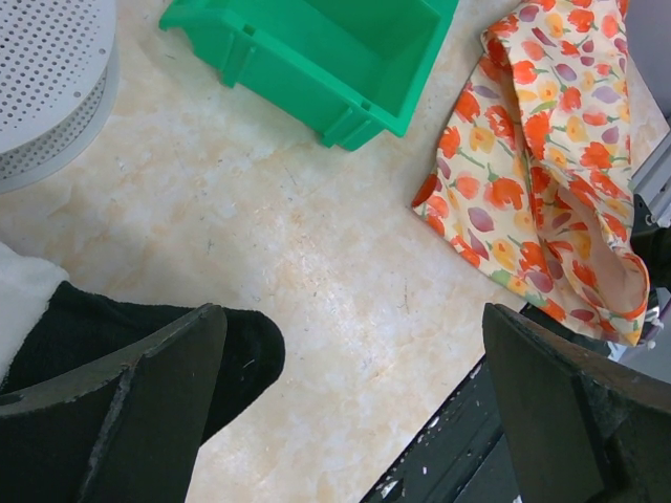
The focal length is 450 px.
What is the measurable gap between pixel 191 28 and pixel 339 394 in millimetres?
292

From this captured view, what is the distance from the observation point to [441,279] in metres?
0.415

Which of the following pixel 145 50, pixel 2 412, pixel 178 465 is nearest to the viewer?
pixel 2 412

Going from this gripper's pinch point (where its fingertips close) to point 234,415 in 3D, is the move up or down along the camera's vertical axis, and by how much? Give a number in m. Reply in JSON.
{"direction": "down", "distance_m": 0.077}

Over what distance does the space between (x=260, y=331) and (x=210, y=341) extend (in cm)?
15.0

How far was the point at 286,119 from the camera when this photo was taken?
0.373 metres

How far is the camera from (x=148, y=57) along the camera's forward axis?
13.21 inches

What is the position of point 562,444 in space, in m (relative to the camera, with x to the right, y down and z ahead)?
(0.046, 0.039, 0.089)

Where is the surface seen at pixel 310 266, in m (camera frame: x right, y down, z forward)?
(-0.020, 0.012, 0.366)

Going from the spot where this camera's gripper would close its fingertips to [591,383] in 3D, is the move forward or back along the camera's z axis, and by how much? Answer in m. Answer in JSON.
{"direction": "back", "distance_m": 0.071}

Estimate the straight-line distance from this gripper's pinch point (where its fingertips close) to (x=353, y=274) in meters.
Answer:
0.232

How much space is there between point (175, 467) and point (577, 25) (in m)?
0.571

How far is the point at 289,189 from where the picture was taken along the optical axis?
1.205 feet

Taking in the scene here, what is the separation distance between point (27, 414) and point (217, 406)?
198 millimetres

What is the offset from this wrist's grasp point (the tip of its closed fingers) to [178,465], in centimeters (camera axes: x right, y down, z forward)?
(-4.3, 3.2, -3.9)

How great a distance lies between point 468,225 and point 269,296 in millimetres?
202

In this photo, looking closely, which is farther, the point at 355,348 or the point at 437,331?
the point at 437,331

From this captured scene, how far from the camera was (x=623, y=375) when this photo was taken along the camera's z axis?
8.4cm

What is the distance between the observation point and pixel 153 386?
9.6 centimetres

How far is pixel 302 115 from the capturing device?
0.366m

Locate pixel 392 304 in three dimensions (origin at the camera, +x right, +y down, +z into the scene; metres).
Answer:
(0.050, 0.046, 0.392)

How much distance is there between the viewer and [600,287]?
39.7 cm

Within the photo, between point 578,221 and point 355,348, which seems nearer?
point 355,348

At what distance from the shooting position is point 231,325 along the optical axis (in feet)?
0.870

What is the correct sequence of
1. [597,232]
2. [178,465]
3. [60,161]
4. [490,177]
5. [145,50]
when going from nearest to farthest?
[178,465], [60,161], [145,50], [597,232], [490,177]

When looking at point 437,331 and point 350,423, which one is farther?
point 437,331

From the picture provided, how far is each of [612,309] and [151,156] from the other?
39.6cm
